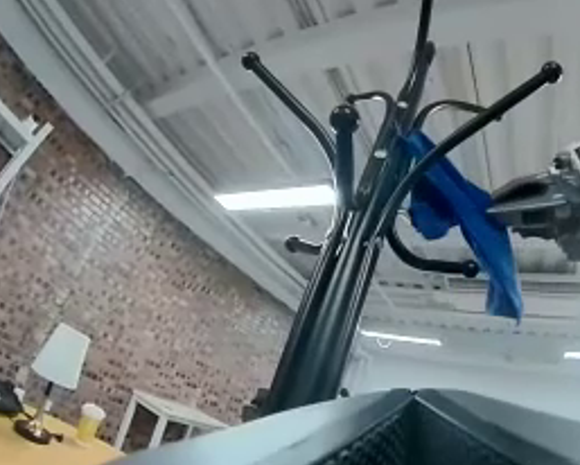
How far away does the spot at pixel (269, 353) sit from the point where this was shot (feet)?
The spot at pixel (269, 353) sits 15.2 ft from the camera.
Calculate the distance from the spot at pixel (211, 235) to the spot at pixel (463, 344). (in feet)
From the spot at pixel (211, 235) to the spot at pixel (463, 344) it is 12.2 ft.
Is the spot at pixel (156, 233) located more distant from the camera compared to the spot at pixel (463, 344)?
no
